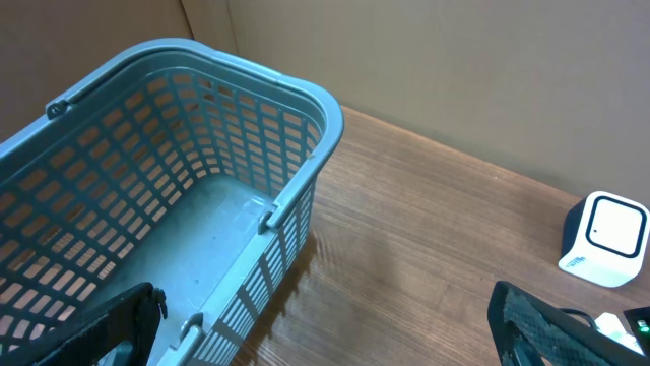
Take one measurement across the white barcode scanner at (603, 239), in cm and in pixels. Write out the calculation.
Physical size ≈ 14.3 cm
Endpoints: (595, 283), (613, 194)
Apparent size = √((613 − 595)² + (283 − 194)²) = 91 px
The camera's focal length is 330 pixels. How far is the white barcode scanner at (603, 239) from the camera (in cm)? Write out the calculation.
Distance from the camera = focal length × physical size ÷ apparent size = 330 × 14.3 ÷ 91 = 51.9 cm
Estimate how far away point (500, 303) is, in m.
0.090
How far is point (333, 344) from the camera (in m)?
0.480
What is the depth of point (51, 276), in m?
0.421
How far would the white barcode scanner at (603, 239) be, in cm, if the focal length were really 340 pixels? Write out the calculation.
Distance from the camera = focal length × physical size ÷ apparent size = 340 × 14.3 ÷ 91 = 53.4 cm
